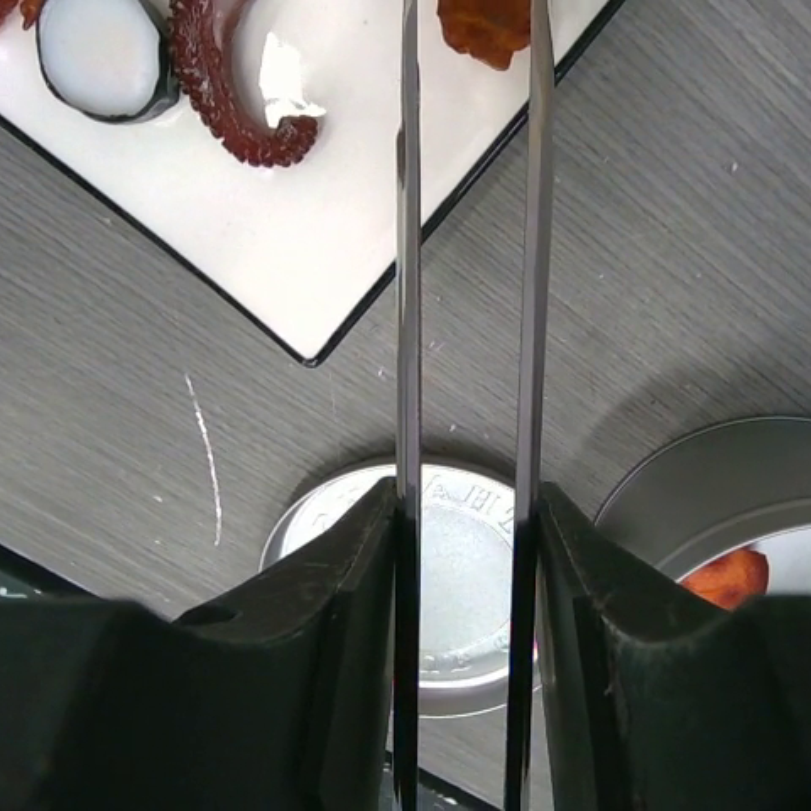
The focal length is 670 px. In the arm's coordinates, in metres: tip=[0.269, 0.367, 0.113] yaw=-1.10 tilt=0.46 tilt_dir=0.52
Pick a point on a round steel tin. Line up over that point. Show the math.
Round steel tin: pixel (465, 502)
Where the gripper would land: (478, 353)
Offset right in the picture ≈ -0.005 m
Offset up in the picture ≈ -0.063 m
Picture right, in the arm's axes = (cos(yaw), sin(yaw)) = (cos(-1.10), sin(-1.10)) = (0.454, -0.891)
Picture up, in the arm's axes = (-sin(yaw), cos(yaw)) = (0.891, 0.454)
Move = offset right × picture right + offset up × picture up = -0.005 × (0.454, -0.891) + (-0.063) × (0.891, 0.454) = (-0.058, -0.024) m
Goal = tip + move = (0.269, 0.367) + (-0.058, -0.024) = (0.211, 0.343) m
Distance to move = √((-0.058)² + (-0.024)²) = 0.063 m
Lined up before moving (within 0.02 m)? 0.063 ≥ 0.02, so no
